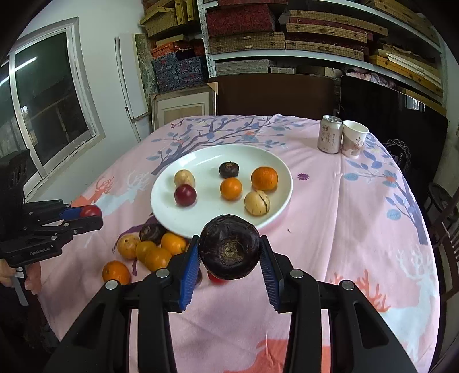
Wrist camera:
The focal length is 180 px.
In terms of depth, which comes first from the camera: the can or the dark wrinkly fruit @ (150, 232)?
A) the dark wrinkly fruit B) the can
A

How much jaw opening does the dark purple fruit @ (228, 244) require?
A) 0.9 cm B) 3.8 cm C) 1.8 cm
B

What is the depth value of the dark purple fruit @ (228, 244)?
A) 5.0 cm B) 10.0 cm C) 2.5 cm D) 1.2 cm
B

